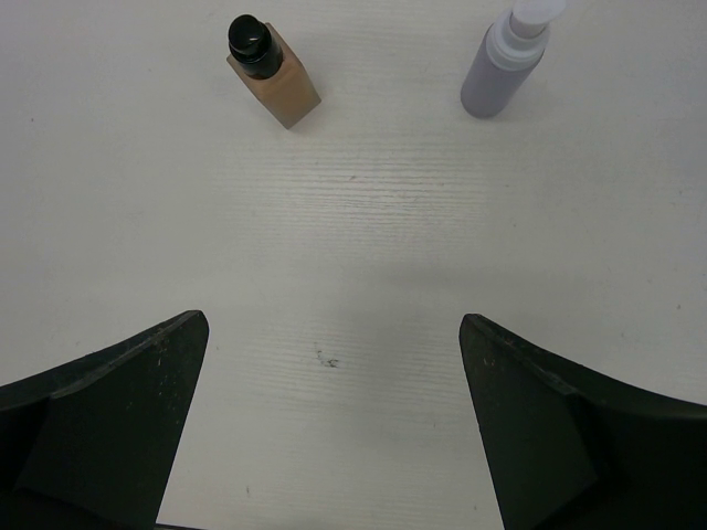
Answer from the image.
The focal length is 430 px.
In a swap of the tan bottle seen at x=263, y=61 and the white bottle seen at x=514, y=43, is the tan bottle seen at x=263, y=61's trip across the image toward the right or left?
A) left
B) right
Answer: B
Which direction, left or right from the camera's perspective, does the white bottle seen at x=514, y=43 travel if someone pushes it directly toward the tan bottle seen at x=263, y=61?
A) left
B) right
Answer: A
